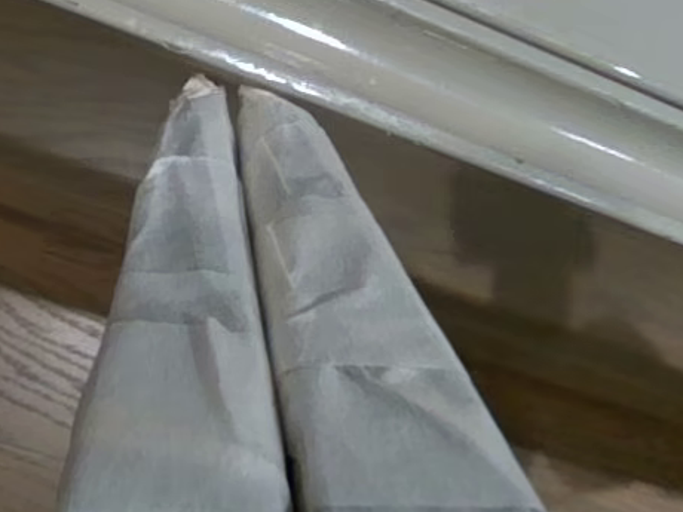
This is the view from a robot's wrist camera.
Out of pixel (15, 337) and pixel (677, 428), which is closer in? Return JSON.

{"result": "pixel (15, 337)"}

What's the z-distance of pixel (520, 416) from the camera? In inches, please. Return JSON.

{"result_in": 34.2}

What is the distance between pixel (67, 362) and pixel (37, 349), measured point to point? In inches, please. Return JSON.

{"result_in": 1.0}

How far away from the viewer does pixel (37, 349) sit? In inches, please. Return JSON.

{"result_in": 27.3}

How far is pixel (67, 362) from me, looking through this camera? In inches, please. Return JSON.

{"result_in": 27.7}

